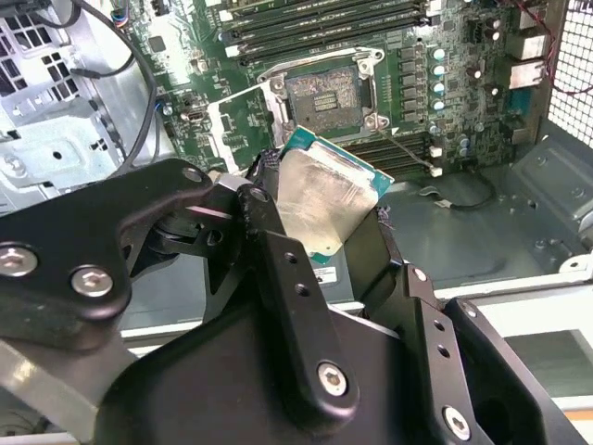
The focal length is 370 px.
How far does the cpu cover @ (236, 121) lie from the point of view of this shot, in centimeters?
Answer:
32.2 cm
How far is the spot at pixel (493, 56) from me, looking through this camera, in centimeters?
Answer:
28.5 cm
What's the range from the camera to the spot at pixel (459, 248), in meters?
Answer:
0.271 m
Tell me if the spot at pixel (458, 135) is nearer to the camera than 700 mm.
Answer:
yes
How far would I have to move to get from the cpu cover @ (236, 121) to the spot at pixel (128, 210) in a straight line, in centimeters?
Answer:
25.8 cm
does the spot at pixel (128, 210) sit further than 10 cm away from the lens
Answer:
no
